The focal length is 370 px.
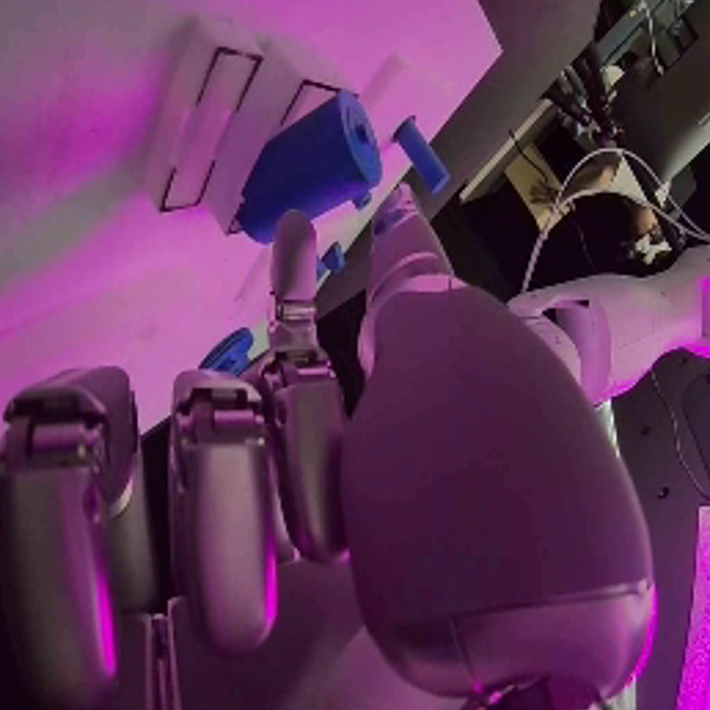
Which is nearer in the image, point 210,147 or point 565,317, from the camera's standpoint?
point 210,147

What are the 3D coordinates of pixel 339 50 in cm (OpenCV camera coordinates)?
(-0.6, -10.2, 13.5)

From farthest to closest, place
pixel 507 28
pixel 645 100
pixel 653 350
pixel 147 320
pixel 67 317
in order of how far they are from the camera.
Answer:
pixel 645 100
pixel 653 350
pixel 507 28
pixel 147 320
pixel 67 317

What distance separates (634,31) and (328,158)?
1498 millimetres

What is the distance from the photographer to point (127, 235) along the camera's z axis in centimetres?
12.6

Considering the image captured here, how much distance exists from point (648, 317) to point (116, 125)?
47.3cm

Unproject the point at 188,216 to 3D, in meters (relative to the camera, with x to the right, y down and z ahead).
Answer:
(-0.073, -0.048, 0.147)

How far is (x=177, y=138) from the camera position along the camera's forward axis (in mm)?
99

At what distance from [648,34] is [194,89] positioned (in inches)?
62.27

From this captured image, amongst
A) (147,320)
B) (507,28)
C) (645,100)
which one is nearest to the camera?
(147,320)

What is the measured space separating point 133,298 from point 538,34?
0.40 metres

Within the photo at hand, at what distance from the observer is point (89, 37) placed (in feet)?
0.20

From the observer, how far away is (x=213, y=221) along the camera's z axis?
16.7cm

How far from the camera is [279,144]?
0.12 m

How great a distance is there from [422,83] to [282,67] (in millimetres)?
136

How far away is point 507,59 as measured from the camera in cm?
28.9

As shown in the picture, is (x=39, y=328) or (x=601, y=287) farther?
(x=601, y=287)

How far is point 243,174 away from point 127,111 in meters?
0.05

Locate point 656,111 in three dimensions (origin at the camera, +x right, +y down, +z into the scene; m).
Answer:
(1.088, -0.688, 0.949)

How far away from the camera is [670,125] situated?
930 mm

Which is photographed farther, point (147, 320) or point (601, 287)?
point (601, 287)

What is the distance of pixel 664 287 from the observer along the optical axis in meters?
0.35

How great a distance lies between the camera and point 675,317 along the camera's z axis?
0.34 m
